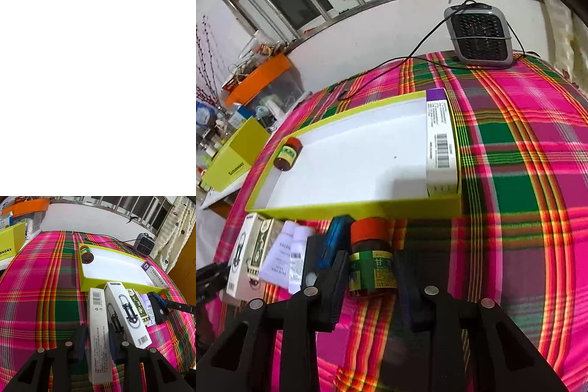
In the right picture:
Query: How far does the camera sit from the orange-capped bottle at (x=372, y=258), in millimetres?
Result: 106 millimetres, roughly.
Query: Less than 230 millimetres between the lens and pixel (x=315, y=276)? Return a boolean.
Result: True
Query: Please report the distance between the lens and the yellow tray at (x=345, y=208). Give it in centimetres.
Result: The camera is 14.8 centimetres from the yellow tray at (x=345, y=208).
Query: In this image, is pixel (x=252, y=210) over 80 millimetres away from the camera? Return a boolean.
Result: True
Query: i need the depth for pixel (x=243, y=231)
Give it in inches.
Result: Roughly 6.8 inches.
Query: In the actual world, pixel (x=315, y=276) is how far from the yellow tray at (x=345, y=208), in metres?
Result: They're about 0.061 metres apart.
